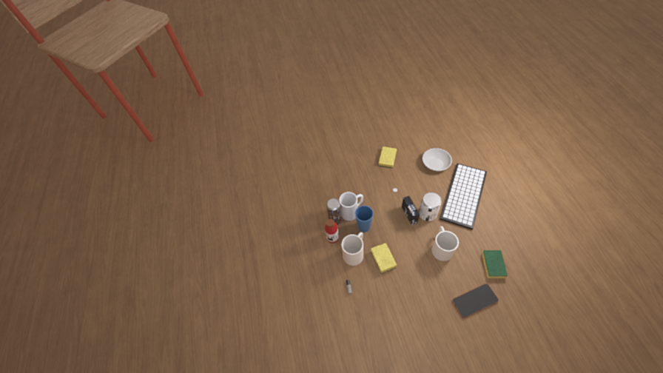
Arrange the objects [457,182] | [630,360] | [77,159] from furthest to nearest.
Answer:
[77,159] → [457,182] → [630,360]

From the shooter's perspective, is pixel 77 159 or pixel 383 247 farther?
pixel 77 159

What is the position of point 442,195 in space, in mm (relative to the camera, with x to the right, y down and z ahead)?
(474, 36, 1497)

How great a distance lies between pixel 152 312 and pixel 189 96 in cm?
119.4

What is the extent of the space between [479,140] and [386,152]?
44.5 cm

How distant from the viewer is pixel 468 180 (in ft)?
4.96

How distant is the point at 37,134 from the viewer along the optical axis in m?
1.91

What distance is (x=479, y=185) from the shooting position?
1.49 meters

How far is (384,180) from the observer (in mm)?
1561

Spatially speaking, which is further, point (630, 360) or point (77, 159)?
point (77, 159)

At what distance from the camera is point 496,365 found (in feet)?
3.70

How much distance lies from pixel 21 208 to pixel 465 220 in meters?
1.98

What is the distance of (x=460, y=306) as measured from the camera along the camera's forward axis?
123.0cm

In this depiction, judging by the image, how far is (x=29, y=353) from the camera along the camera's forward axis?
4.134 ft

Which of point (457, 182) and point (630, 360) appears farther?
point (457, 182)

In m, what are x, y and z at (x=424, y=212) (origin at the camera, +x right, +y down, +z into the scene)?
(0.366, 0.101, 1.388)

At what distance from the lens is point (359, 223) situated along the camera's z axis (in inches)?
53.53

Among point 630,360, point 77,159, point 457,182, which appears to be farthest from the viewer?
point 77,159

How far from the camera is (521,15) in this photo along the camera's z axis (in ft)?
7.13

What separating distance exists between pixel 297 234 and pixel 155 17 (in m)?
1.19

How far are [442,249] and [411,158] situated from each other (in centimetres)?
50.5

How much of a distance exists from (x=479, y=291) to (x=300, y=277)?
65.2 cm

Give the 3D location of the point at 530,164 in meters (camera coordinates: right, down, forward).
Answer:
(0.878, -0.096, 1.550)
